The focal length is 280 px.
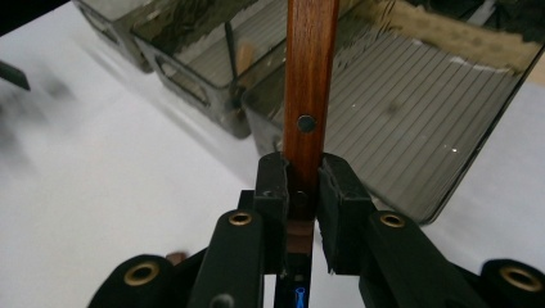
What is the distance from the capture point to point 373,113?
288mm

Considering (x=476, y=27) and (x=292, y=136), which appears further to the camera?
(x=476, y=27)

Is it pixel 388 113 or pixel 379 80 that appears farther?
pixel 379 80

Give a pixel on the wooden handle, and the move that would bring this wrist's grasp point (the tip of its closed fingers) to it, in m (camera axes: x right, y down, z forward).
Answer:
[311,82], offset (0.002, -0.027, -0.033)

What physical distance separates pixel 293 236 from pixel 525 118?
29.5 centimetres

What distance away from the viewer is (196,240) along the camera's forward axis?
242 mm

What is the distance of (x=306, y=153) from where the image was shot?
86mm

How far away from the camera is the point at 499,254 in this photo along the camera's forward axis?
207 millimetres

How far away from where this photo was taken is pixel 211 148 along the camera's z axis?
0.29 meters

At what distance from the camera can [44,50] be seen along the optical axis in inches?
17.11

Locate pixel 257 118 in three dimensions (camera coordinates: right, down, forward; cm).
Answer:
(-1.1, -2.7, 21.2)

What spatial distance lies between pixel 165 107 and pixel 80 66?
0.589 ft

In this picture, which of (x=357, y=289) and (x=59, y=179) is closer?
(x=357, y=289)

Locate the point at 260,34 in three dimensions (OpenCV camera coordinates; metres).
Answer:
(-0.017, -0.166, 0.384)

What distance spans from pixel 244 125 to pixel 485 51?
272 mm

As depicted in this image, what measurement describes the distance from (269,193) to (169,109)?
0.29m

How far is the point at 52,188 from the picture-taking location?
0.962 feet

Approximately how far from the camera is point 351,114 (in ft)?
0.95
